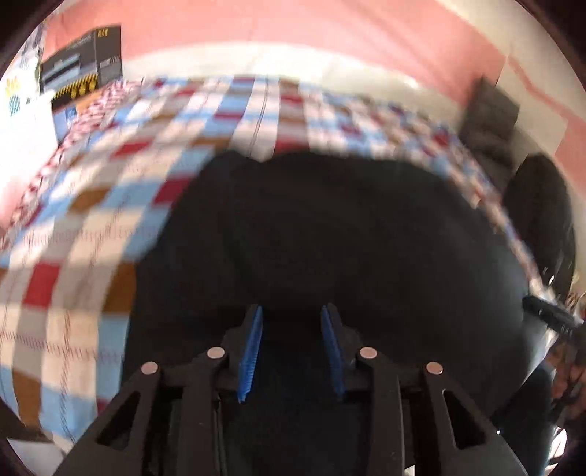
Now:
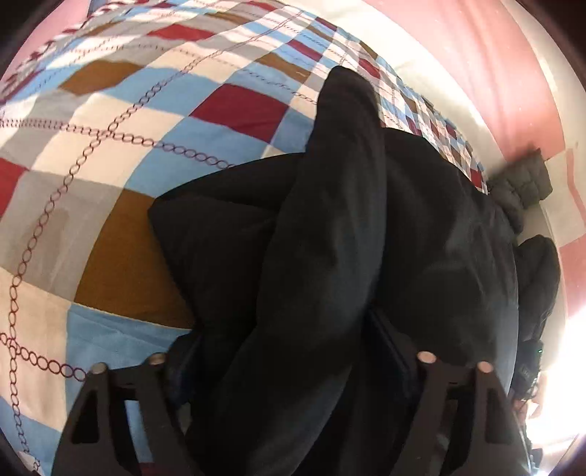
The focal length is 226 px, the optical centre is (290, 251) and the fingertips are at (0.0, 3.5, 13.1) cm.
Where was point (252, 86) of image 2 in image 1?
[184, 175]
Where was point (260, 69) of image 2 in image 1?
[190, 156]
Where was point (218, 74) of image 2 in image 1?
[160, 175]
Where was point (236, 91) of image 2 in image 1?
[174, 183]
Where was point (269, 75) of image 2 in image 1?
[196, 158]
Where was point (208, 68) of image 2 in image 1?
[153, 173]
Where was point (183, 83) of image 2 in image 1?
[141, 190]
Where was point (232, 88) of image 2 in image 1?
[172, 182]
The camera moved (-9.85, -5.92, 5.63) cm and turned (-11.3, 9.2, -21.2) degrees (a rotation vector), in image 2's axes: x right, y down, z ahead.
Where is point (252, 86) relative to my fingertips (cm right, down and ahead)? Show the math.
Same point in image 1: (184, 175)
Lens distortion: too large to triangulate
Estimated depth: about 18.1 cm
Right of the camera: about -3.8 cm
Down from the camera: about -16.6 cm
From the fingertips = (right, down, depth) - fingertips = (-3.8, -16.6, 18.1) - (0.0, 3.5, 13.1) = (-3.8, -20.1, 5.0) cm
Between the fingers? no
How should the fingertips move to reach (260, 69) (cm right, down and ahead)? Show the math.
Same point in image 1: (190, 156)
Lens distortion: too large to triangulate
Estimated depth: about 19.9 cm
Right of the camera: about -3.4 cm
Down from the camera: about -21.3 cm
From the fingertips = (right, down, depth) - fingertips = (-3.4, -21.3, 19.9) - (0.0, 3.5, 13.1) = (-3.4, -24.8, 6.8) cm
Between the fingers? no
